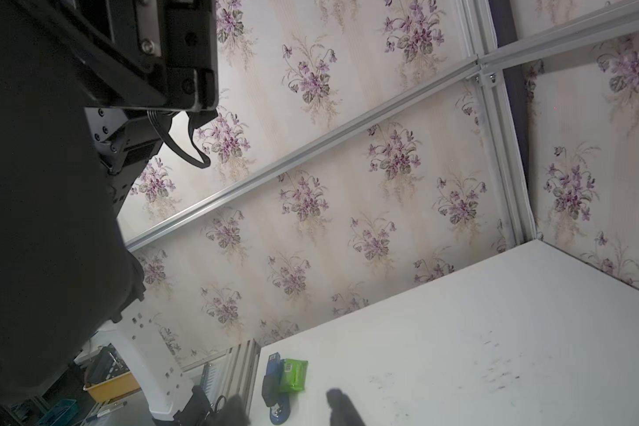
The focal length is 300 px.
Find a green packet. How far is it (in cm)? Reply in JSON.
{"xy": [293, 376], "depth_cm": 62.6}
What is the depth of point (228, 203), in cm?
73.7
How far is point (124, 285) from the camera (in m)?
0.138
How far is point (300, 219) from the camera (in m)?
0.744
